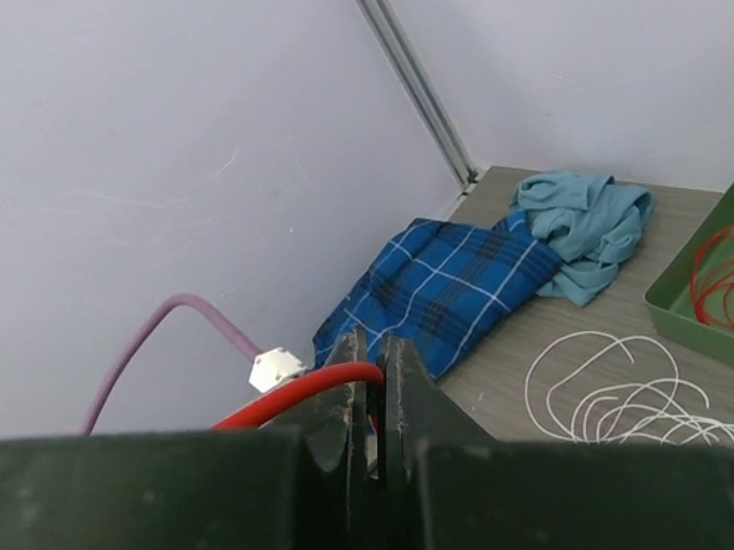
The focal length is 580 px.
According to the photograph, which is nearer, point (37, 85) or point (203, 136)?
point (37, 85)

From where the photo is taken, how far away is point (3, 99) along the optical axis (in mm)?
600

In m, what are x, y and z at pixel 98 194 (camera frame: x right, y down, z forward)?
(-0.306, -0.092, 0.674)

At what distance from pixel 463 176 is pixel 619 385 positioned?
0.504 meters

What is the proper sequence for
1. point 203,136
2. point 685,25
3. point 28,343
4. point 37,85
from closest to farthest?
1. point 685,25
2. point 37,85
3. point 28,343
4. point 203,136

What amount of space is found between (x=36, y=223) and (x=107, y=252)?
0.080 m

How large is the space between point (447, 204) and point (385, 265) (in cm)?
23.8

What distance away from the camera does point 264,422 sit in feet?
0.289

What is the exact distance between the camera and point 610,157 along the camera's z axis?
30.35 inches

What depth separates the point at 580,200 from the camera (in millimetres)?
689

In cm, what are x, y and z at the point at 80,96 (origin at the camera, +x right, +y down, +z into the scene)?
(-31.0, -19.3, 64.0)

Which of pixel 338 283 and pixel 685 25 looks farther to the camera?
pixel 338 283

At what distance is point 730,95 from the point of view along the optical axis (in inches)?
22.97

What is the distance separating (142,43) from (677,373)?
681 millimetres

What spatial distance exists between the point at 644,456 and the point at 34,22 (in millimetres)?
718

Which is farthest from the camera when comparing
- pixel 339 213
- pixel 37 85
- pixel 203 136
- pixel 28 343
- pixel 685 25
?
pixel 339 213

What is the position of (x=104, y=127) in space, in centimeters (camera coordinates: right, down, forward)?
(-29.4, -16.5, 66.1)

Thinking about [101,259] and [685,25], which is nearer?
[685,25]

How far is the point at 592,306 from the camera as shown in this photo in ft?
2.230

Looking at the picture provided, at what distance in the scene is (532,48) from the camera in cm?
71.0

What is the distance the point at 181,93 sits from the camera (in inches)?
27.66

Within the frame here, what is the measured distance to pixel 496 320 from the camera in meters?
0.705

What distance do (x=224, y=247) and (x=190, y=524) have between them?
0.773 meters
